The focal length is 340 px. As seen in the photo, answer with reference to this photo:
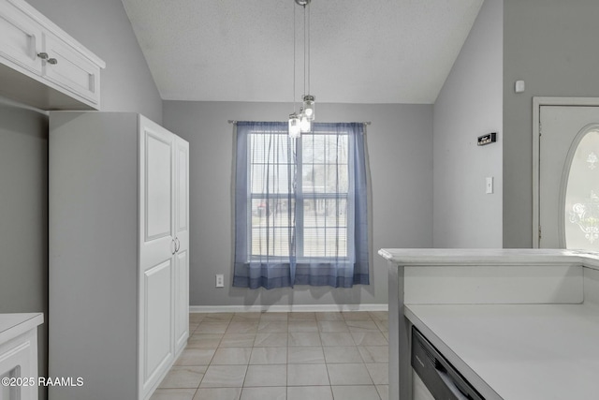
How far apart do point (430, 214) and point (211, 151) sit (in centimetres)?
252

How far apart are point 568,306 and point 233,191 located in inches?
118

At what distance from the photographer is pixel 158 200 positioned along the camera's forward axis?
7.33ft

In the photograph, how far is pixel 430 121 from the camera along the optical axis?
151 inches

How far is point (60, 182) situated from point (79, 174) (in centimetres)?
10

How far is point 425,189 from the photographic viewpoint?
12.5 ft

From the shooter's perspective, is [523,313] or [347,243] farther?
[347,243]

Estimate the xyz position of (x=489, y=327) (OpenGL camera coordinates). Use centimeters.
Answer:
(61, -41, -110)

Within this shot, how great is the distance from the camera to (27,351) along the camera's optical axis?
46.5 inches

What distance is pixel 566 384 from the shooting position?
75 cm

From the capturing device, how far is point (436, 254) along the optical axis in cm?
137

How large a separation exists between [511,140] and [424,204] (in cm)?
137

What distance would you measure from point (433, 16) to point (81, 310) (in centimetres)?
333

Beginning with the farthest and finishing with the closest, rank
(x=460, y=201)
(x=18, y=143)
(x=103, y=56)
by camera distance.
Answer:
1. (x=460, y=201)
2. (x=103, y=56)
3. (x=18, y=143)

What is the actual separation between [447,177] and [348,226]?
3.70 ft

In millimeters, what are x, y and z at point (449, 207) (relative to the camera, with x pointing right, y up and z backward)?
(1508, -75, -3422)

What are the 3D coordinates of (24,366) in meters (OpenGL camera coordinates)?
(-0.94, -0.57, -1.16)

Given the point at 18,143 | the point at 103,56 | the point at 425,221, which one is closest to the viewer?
the point at 18,143

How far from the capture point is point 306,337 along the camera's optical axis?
3074 mm

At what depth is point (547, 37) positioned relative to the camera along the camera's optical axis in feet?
8.32

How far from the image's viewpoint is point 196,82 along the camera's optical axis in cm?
349

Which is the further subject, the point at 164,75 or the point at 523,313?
the point at 164,75
